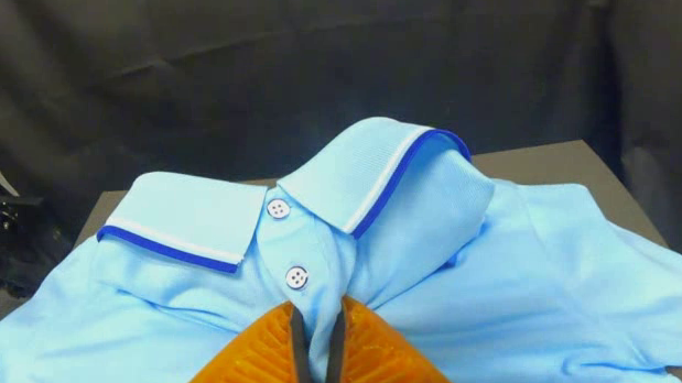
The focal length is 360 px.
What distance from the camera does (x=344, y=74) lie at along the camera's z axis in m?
0.726

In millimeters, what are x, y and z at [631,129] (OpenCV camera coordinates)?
(708, -150, 651)

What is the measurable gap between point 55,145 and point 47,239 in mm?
623

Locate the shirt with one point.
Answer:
(494, 278)

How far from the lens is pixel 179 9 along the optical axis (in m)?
0.593

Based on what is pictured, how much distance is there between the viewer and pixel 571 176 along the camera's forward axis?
21.3 centimetres

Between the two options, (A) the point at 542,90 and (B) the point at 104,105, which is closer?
(B) the point at 104,105

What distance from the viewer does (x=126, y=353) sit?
12.7 cm

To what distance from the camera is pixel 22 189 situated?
70.7 centimetres

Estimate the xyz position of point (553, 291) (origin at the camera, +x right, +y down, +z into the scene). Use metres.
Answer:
(0.089, 0.050, 0.128)

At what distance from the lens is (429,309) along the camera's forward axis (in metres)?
0.135

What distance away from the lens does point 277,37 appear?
662 mm

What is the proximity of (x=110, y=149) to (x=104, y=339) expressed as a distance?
0.808 m

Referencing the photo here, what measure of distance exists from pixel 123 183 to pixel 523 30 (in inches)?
42.48

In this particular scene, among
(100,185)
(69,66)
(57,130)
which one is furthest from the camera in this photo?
(100,185)

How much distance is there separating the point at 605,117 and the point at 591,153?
0.733 m

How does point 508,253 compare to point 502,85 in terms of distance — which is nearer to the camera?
point 508,253

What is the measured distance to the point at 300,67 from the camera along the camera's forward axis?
2.333ft
